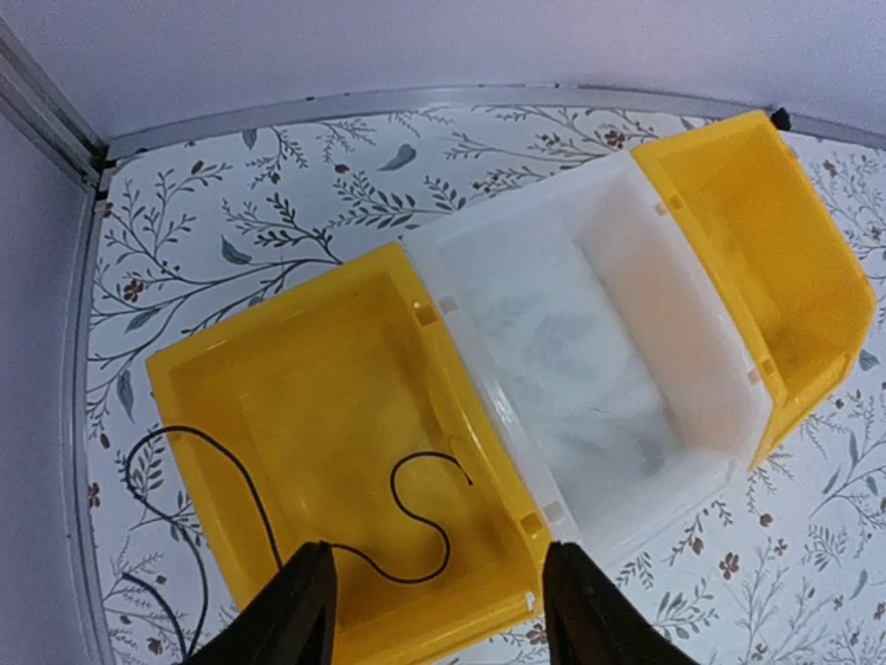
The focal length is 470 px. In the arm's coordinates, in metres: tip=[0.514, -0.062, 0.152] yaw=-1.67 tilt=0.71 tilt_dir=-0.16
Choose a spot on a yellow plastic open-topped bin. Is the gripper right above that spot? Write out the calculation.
Yellow plastic open-topped bin: at (337, 380)
Spot straight below the gripper: (424, 499)
Gap right in the image ≈ -0.046 m
Gap up in the image ≈ 0.063 m
Image right, in the arm's axes = (cos(yaw), sin(yaw)) = (cos(-1.67), sin(-1.67)) = (-0.099, -0.995)
Image up, in the arm's axes = (-sin(yaw), cos(yaw)) = (0.995, -0.099)
Move = gap right × image right + gap up × image up = -0.046 × (-0.099, -0.995) + 0.063 × (0.995, -0.099) = (0.067, 0.040) m
Target = tip + move = (0.514, -0.062) + (0.067, 0.040) = (0.581, -0.022) m
Distance to move = √(0.067² + 0.040²) = 0.078 m
Lined up (within 0.02 m)? 0.078 ≥ 0.02, so no
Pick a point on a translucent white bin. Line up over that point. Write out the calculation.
Translucent white bin: at (604, 352)
Spot straight below the gripper: (424, 499)
Gap right in the image ≈ 0.104 m
Gap up in the image ≈ 0.080 m
Image right, in the arm's axes = (cos(yaw), sin(yaw)) = (cos(-1.67), sin(-1.67)) = (-0.099, -0.995)
Image up, in the arm's axes = (-sin(yaw), cos(yaw)) = (0.995, -0.099)
Move = gap right × image right + gap up × image up = 0.104 × (-0.099, -0.995) + 0.080 × (0.995, -0.099) = (0.069, -0.111) m
Target = tip + move = (0.514, -0.062) + (0.069, -0.111) = (0.583, -0.173) m
Distance to move = √(0.069² + (-0.111)²) = 0.131 m
Lined up to begin with (within 0.02 m)? 0.131 ≥ 0.02, so no
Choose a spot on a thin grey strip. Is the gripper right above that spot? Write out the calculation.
Thin grey strip: at (346, 104)
Spot straight below the gripper: (424, 499)
Gap right in the image ≈ -0.059 m
Gap up in the image ≈ 0.266 m
Image right, in the arm's axes = (cos(yaw), sin(yaw)) = (cos(-1.67), sin(-1.67)) = (-0.099, -0.995)
Image up, in the arm's axes = (-sin(yaw), cos(yaw)) = (0.995, -0.099)
Move = gap right × image right + gap up × image up = -0.059 × (-0.099, -0.995) + 0.266 × (0.995, -0.099) = (0.271, 0.032) m
Target = tip + move = (0.514, -0.062) + (0.271, 0.032) = (0.785, -0.030) m
Distance to move = √(0.271² + 0.032²) = 0.273 m
Lined up (within 0.02 m)? 0.273 ≥ 0.02, so no
